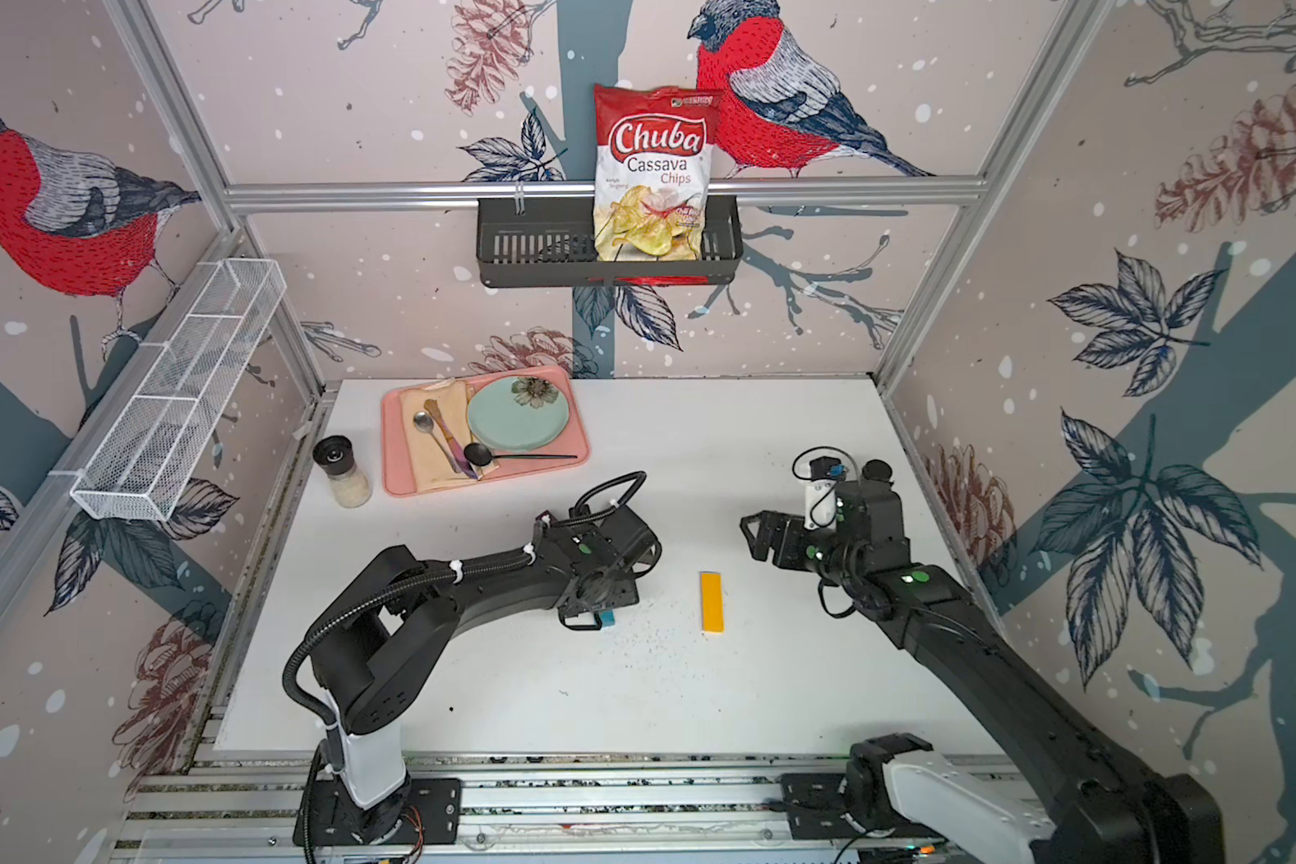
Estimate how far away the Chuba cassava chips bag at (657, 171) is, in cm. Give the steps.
Edge pixels: (657, 83), (657, 259)
Physical span ≈ 24.0 cm
Apparent span = 259 - 83 = 176 px
Focal length ≈ 600 px
Distance = focal length * physical span / apparent span = 600 * 24.0 / 176 = 81.8 cm
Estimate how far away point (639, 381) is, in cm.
125.5
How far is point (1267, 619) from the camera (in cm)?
59.7
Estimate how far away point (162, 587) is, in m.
0.827
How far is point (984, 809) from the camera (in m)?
0.524
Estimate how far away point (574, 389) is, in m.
1.214
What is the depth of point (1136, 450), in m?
0.725
